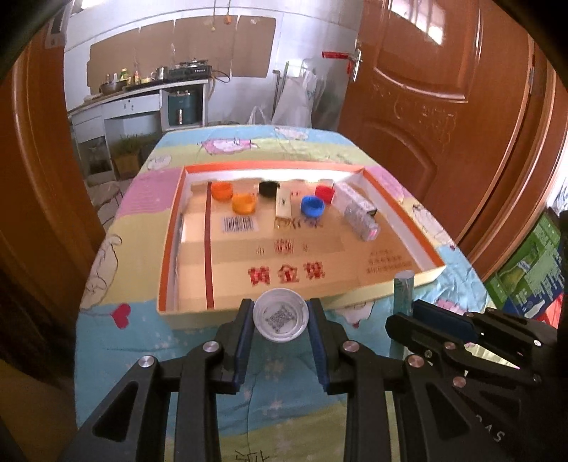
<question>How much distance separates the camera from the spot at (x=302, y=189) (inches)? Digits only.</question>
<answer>12.6</answer>
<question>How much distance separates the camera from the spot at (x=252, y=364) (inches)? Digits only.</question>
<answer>5.9</answer>
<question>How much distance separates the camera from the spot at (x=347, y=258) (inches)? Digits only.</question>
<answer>9.2</answer>
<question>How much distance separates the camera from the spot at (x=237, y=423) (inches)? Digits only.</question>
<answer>4.5</answer>
